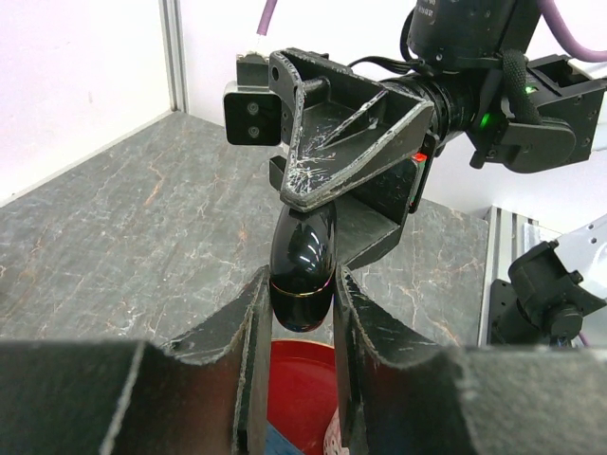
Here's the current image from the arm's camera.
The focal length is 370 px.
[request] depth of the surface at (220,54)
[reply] 30 in
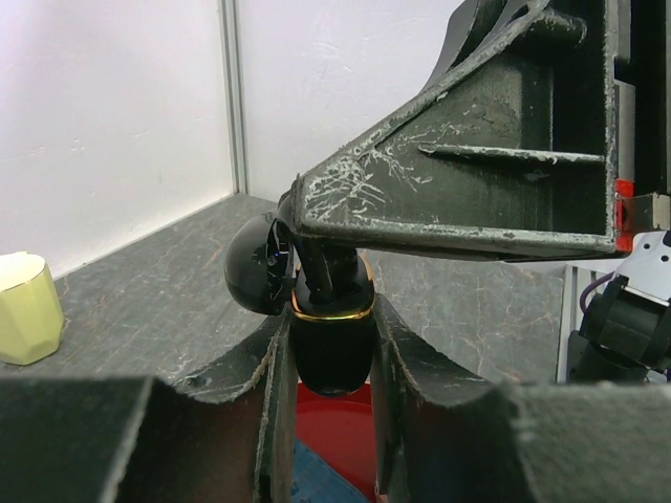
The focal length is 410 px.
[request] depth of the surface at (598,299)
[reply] 17 in
